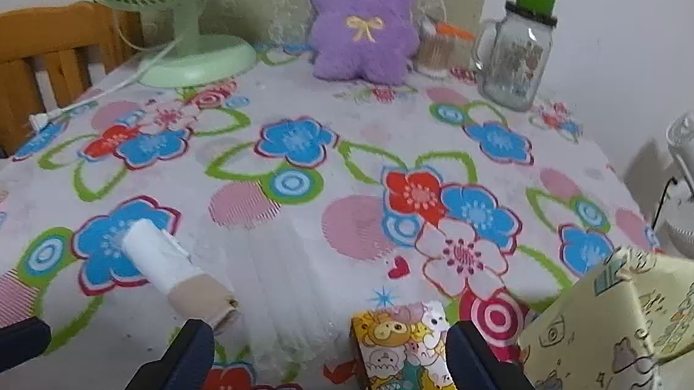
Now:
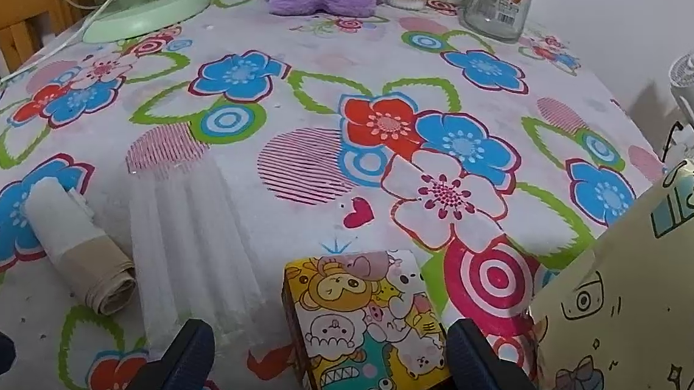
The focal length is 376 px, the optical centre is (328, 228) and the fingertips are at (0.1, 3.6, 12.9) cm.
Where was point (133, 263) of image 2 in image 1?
[233, 297]
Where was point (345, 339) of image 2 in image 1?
[392, 365]
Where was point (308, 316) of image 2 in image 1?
[367, 350]
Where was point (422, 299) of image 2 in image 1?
[446, 334]
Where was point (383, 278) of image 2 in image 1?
[419, 322]
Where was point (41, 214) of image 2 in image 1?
[143, 250]
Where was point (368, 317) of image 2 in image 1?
[408, 350]
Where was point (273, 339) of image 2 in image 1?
[341, 356]
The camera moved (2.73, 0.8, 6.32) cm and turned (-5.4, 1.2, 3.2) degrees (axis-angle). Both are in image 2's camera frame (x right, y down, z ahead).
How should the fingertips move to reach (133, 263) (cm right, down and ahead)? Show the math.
Match in image 1: (233, 297)
Lens distortion: too large to triangulate
Depth ≈ 14.5 cm
Right of the camera ≈ -8.4 cm
Down from the camera ≈ 1.5 cm
Offset = (right, down, depth) − fingertips = (-8.4, 1.5, 14.5) − (0.1, 3.6, 12.9) = (-8.5, -2.1, 1.6) cm
If I closed now, would that point be between the fingertips? no
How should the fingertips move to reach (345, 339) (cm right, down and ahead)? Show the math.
Match in image 1: (392, 365)
Lens distortion: too large to triangulate
Depth ≈ 11.3 cm
Right of the camera = (x − centre x) × depth / focal length = (345 − 328) × 11.3 / 376 = 0.5 cm
Down from the camera = (y − centre y) × depth / focal length = (339 − 228) × 11.3 / 376 = 3.3 cm
Offset = (right, down, depth) − fingertips = (0.5, 3.3, 11.3) − (0.1, 3.6, 12.9) = (0.4, -0.3, -1.6) cm
If I closed now, would that point be between the fingertips? yes
